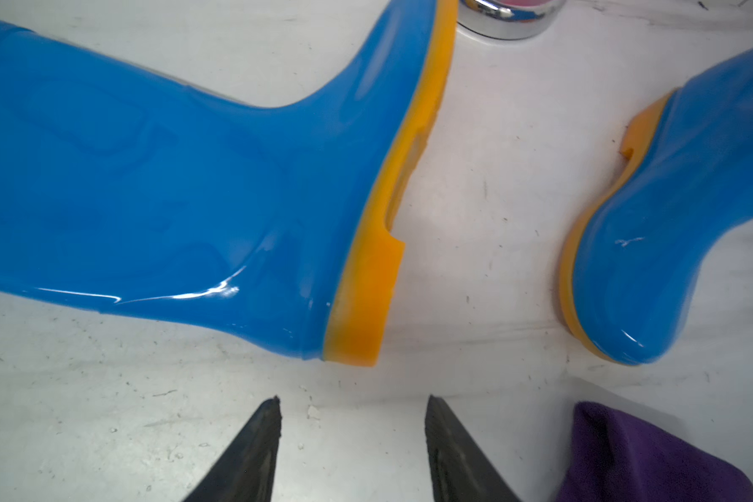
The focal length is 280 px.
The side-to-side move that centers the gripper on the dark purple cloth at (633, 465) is 15.2 cm to the right.
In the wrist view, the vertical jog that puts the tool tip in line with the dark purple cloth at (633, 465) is 8.3 cm down.
